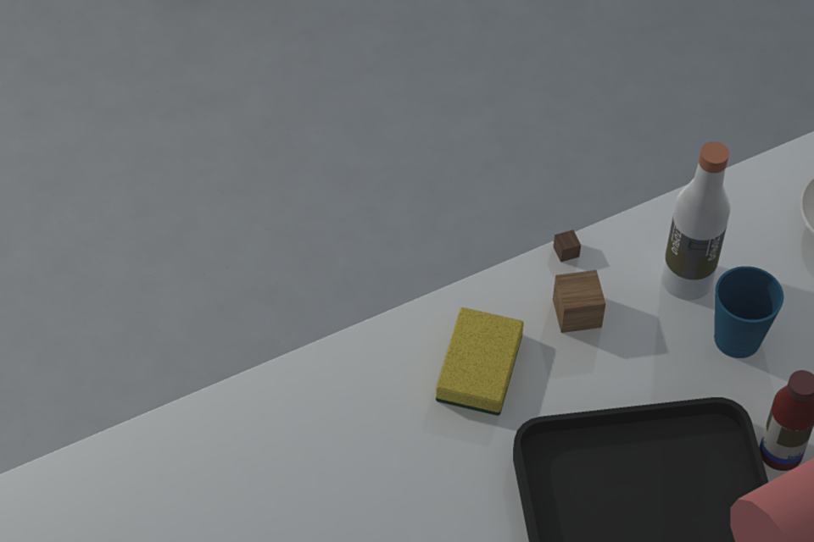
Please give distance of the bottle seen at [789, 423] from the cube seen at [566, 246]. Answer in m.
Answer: 0.36 m
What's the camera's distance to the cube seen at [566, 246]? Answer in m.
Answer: 2.31 m
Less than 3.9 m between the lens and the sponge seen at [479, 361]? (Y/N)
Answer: Y
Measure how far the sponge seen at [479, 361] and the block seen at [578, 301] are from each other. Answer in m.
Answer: 0.13 m
